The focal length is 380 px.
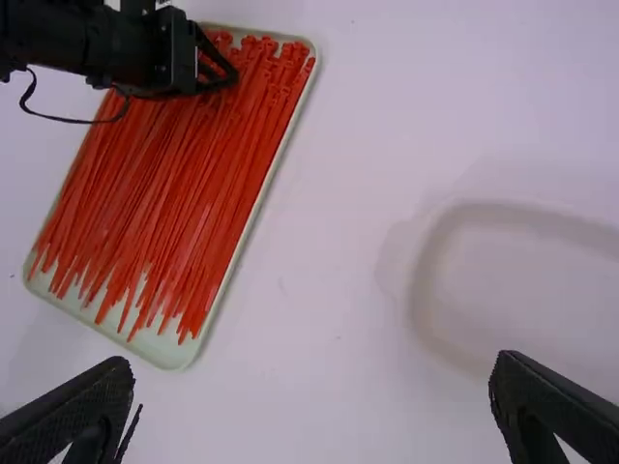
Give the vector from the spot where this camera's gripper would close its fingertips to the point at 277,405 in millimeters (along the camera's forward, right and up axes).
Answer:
(245, -31, -117)

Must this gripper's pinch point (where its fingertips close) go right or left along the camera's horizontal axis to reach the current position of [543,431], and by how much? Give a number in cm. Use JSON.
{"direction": "right", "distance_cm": 4.9}

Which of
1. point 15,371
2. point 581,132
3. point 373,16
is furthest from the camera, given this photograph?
point 15,371

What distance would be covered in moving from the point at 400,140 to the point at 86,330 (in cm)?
39.1

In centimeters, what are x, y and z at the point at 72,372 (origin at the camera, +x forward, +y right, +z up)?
(41.0, -26.1, -14.9)

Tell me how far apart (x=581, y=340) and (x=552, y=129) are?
0.580ft

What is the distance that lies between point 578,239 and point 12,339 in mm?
593

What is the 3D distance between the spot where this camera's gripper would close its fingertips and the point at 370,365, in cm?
24.7

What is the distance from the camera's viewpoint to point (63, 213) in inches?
18.03

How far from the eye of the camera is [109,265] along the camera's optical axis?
42.3 centimetres

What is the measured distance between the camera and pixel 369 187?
36.1cm

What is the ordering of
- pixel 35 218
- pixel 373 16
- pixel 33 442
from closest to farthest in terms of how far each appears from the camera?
pixel 33 442, pixel 373 16, pixel 35 218

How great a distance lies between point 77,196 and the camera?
1.493 feet

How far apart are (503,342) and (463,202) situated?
0.12 meters

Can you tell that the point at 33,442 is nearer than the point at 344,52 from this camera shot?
Yes

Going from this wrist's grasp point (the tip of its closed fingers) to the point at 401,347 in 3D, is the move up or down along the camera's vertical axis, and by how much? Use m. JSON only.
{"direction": "down", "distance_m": 0.059}

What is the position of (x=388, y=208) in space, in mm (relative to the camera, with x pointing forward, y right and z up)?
(351, 72, 26)

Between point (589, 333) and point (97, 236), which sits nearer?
point (589, 333)

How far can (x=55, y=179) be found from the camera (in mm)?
481

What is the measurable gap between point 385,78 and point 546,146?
163 mm

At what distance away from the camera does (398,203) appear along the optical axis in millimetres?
349

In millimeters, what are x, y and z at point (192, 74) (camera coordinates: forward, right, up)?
(336, -105, 144)

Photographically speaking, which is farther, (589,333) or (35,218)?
(35,218)

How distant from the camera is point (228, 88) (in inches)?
16.63

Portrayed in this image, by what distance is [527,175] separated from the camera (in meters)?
0.32

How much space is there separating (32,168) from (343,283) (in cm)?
44.7

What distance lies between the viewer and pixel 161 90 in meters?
0.33
